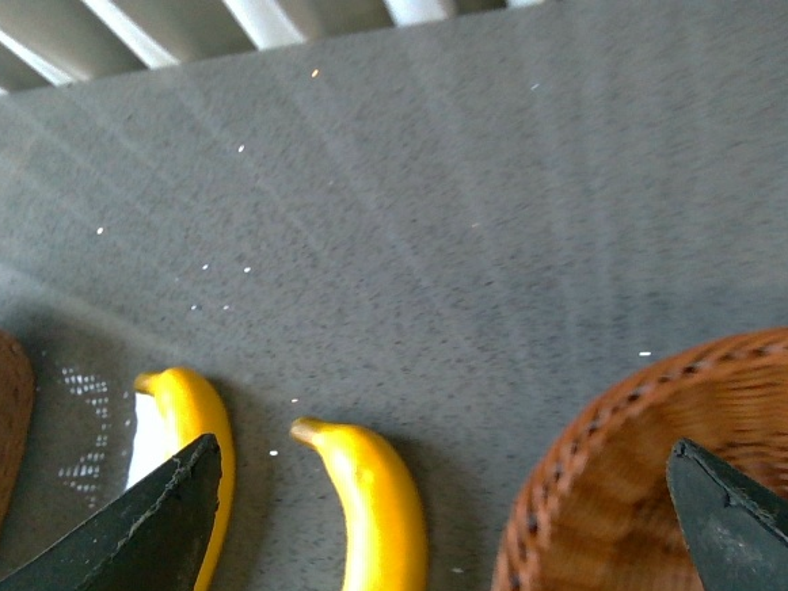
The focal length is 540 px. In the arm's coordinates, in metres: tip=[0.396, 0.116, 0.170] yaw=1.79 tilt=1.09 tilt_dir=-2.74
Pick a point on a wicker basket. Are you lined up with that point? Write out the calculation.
Wicker basket: pixel (594, 572)
Spot straight below the gripper: (534, 557)
Error right in the picture ~ 0.022 m
Error up in the picture ~ -0.001 m
Picture right, in the arm's axes = (cos(yaw), sin(yaw)) = (cos(1.79), sin(1.79)) = (-0.217, 0.976)
Picture up, in the arm's axes = (-sin(yaw), cos(yaw)) = (-0.976, -0.217)
Move = error right * picture right + error up * picture up = 0.022 * (-0.217, 0.976) + (-0.001) * (-0.976, -0.217) = (-0.004, 0.022) m
Goal = tip + move = (0.396, 0.116) + (-0.004, 0.022) = (0.392, 0.138) m
Distance to move = sqrt((-0.004)**2 + 0.022**2) = 0.022 m
Lined up (within 0.02 m)? 0.022 >= 0.02, so no
